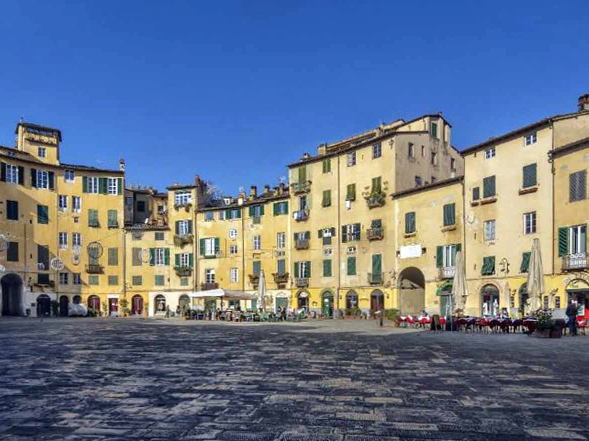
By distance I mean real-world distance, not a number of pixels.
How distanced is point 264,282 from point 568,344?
93.7ft

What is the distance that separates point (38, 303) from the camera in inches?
2327

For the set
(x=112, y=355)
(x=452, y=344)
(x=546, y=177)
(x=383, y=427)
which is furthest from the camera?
(x=546, y=177)

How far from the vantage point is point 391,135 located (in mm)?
48529

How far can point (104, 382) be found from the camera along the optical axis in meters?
11.3

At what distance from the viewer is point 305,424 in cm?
752

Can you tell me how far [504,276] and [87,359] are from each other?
96.3 feet

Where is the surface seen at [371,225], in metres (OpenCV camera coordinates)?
(6.54, 0.43, 50.28)

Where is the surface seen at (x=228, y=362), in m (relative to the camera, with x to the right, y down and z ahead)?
(-1.67, 3.59, 14.86)

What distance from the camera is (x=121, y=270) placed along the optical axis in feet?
212

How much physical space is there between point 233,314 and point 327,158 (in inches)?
699

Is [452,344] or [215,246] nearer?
[452,344]

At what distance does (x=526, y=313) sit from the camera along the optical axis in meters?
36.3

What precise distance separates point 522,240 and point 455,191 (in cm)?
700

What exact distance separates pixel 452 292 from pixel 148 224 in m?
46.4

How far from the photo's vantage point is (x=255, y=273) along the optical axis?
2371 inches

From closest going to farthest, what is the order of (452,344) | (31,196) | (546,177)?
(452,344) → (546,177) → (31,196)

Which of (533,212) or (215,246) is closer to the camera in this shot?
(533,212)

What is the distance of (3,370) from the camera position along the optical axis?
13373 millimetres

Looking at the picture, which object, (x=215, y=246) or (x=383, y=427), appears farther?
(x=215, y=246)

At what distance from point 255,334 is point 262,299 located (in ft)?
56.0

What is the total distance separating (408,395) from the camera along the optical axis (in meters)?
9.76

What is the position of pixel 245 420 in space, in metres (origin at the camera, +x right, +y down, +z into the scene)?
(-0.65, 2.63, 7.76)
